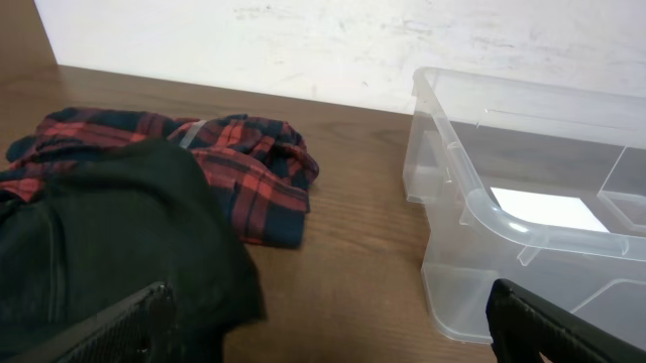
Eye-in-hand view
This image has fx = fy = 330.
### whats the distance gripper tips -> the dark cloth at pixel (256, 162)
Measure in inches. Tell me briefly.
Close to 9.2 inches.

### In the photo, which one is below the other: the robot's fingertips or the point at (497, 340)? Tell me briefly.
The point at (497, 340) appears below the robot's fingertips in the photo.

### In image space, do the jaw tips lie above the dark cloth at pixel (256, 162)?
No.

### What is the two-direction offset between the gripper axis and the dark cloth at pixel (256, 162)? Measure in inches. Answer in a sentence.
You'd move 2.6 inches left and 1.9 inches down.

